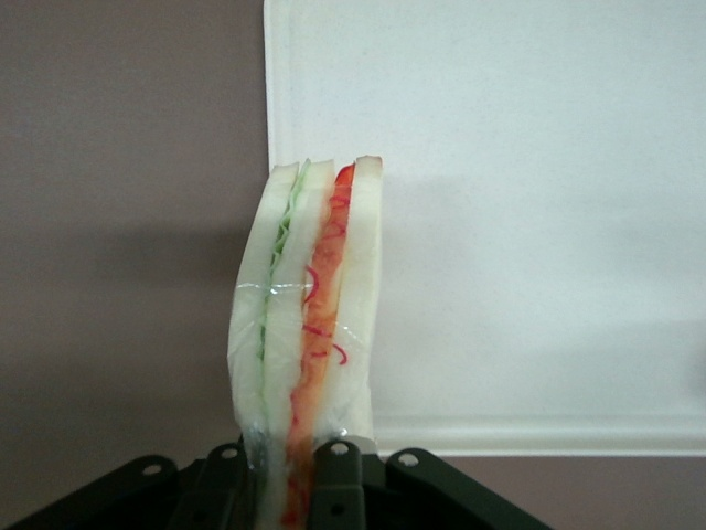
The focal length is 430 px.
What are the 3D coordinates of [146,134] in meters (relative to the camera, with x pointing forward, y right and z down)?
(0.227, -0.112, -0.073)

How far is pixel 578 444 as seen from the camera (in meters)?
0.259

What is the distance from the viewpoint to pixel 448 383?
0.250 meters

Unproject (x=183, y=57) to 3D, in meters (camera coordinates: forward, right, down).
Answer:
(0.219, -0.089, -0.110)

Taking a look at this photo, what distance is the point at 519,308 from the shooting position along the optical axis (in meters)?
0.242

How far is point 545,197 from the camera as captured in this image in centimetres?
22.9

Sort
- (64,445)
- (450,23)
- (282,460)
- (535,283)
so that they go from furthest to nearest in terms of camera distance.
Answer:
1. (64,445)
2. (535,283)
3. (450,23)
4. (282,460)

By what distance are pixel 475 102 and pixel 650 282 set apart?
141 mm

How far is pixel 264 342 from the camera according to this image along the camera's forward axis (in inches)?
4.96

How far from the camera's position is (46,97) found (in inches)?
8.79

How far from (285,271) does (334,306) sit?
0.020m

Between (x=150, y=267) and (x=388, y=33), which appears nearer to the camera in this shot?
(x=388, y=33)

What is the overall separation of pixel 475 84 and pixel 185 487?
0.701 feet

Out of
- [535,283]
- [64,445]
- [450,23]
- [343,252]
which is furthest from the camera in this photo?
[64,445]

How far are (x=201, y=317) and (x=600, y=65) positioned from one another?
9.94 inches

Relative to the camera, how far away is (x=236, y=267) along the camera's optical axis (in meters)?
0.241

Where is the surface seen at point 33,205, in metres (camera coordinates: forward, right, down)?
(0.235, -0.178, -0.036)

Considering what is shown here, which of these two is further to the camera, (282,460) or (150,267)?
(150,267)

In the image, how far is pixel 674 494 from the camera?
0.876 ft

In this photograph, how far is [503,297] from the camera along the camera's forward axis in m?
0.240

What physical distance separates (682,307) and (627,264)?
0.140ft

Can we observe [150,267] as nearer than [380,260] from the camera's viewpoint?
No

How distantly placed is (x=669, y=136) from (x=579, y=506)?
0.225 m
